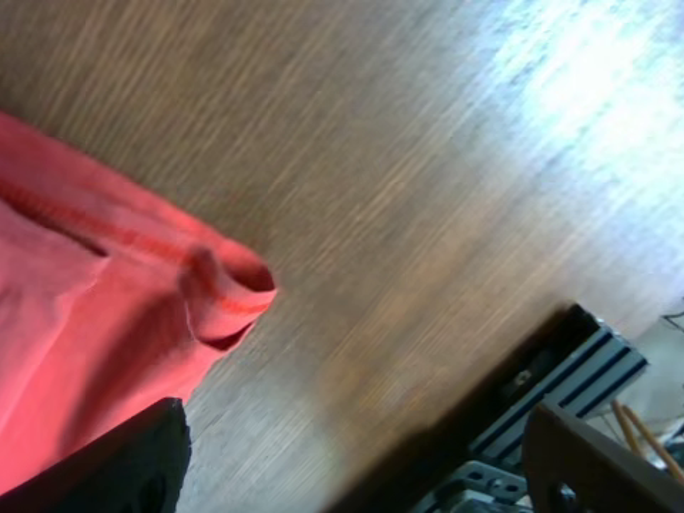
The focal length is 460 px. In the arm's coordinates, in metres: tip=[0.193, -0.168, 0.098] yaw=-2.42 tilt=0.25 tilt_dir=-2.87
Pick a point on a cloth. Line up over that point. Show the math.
Cloth: pixel (81, 298)
Spot straight below the gripper: (296, 207)
Error right in the picture ≈ -0.089 m
Error up in the picture ≈ -0.031 m
Picture right, in the arm's axes = (cos(yaw), sin(yaw)) = (cos(-2.42), sin(-2.42)) = (-0.751, -0.661)
Picture up, in the arm's axes = (-sin(yaw), cos(yaw)) = (0.661, -0.751)
Move = error right × picture right + error up × picture up = -0.089 × (-0.751, -0.661) + (-0.031) × (0.661, -0.751) = (0.046, 0.082) m
New position = tip + move = (0.193, -0.168) + (0.046, 0.082) = (0.239, -0.086) m
Length of the move = √(0.046² + 0.082²) = 0.094 m
Lined up to begin with (within 0.02 m)? 0.094 ≥ 0.02, so no
